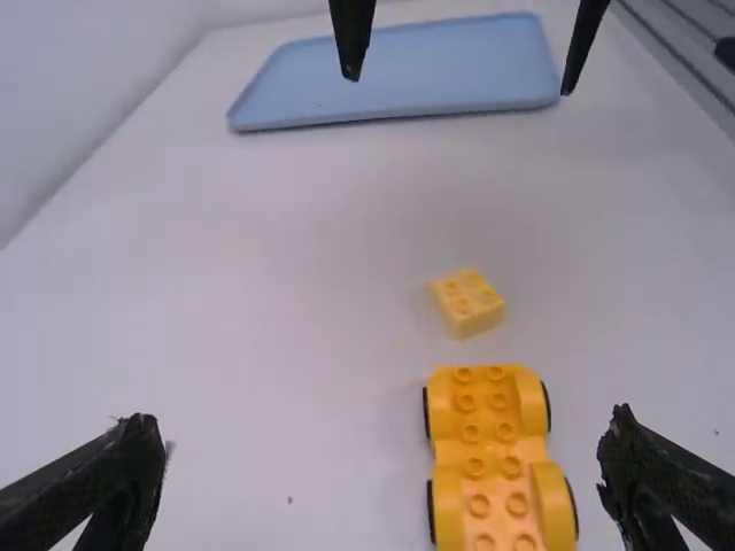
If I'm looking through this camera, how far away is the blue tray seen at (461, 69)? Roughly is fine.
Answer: roughly 54 centimetres
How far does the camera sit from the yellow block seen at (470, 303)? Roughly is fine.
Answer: roughly 27 centimetres
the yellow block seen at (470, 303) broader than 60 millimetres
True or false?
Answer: false
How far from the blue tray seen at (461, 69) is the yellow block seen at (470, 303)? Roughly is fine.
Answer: roughly 38 centimetres
